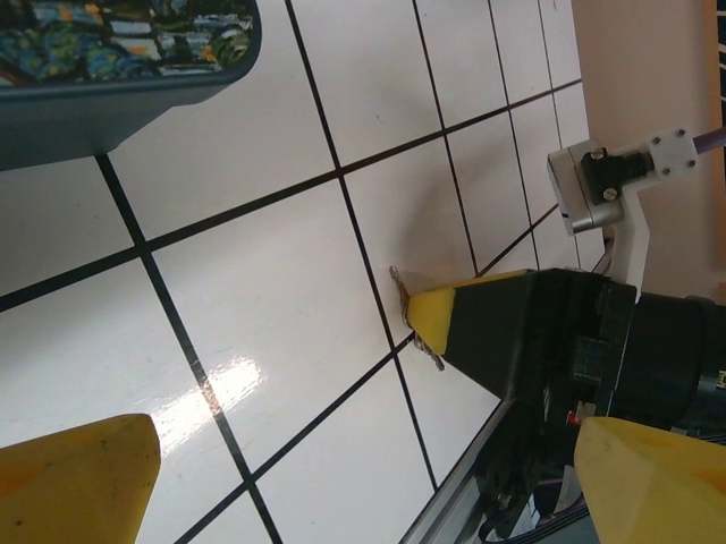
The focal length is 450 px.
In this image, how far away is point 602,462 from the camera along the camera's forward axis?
8.5 centimetres

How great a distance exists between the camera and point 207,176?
0.17m

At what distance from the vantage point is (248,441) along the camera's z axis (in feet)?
0.59

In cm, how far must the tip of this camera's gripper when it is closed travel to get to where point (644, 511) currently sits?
5.0

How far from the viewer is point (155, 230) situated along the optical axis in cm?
15.3

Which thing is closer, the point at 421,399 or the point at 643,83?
the point at 421,399

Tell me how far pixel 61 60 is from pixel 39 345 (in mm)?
95

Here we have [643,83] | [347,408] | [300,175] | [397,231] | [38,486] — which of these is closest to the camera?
[38,486]

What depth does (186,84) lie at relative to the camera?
0.08 metres

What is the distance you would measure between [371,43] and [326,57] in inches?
1.46

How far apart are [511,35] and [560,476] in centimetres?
38.5

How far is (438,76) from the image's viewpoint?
0.28 metres

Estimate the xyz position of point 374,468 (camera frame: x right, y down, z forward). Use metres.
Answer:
(0.007, 0.101, 0.234)

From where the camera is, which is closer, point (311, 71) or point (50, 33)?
point (50, 33)

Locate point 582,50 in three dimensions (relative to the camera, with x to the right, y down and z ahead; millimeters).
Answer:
(249, -252, 500)

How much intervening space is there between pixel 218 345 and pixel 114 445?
91 millimetres

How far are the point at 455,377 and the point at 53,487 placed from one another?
0.827 feet

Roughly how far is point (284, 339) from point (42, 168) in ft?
0.34

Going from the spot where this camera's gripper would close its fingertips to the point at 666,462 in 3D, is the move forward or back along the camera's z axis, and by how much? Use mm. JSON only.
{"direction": "back", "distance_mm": 23}

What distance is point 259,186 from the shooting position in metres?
0.18

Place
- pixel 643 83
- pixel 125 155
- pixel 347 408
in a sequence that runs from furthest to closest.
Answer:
pixel 643 83 > pixel 347 408 > pixel 125 155

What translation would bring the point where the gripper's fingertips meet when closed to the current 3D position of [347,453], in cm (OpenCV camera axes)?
(-0.8, 5.4, 12.5)

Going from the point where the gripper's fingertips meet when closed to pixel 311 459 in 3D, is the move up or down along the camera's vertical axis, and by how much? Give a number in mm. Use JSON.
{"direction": "down", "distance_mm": 50}

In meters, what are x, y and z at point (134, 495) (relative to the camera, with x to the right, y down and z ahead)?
(-0.044, 0.043, 0.086)

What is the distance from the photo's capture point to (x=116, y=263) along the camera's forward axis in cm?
14.3

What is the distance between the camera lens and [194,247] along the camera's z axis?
0.534 feet

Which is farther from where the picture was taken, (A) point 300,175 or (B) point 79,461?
(A) point 300,175
